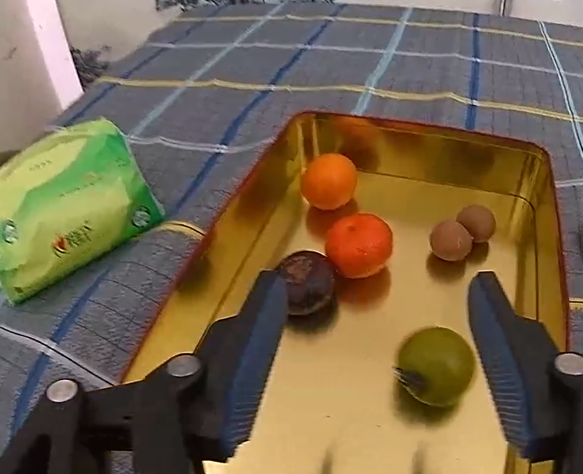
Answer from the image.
Depth of the tissue pack at (66, 217) minus depth of the tin at (549, 242)? Report lengths in m. Roughly is fine. Answer in JSON.
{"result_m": 0.05}
Between pixel (387, 17) and the green fruit at (435, 366), which is further from where the shot was taken? Answer in JSON.
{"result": "pixel (387, 17)"}
quick check: pixel (242, 207) or pixel (449, 189) closer to cam? Answer in JSON.
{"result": "pixel (242, 207)"}
distance from the tissue pack at (66, 217) to the green fruit at (435, 366)? Report lengths in m. Roughly is fine. Answer in JSON.
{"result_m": 0.23}
How far is pixel (426, 457) from me, looking through this camera? Report lengths in m. Roughly is fine. Answer in JSON.
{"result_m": 0.18}
Which is at a greater distance from the camera, pixel (279, 31) or pixel (31, 8)? Answer in JSON.
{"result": "pixel (31, 8)"}
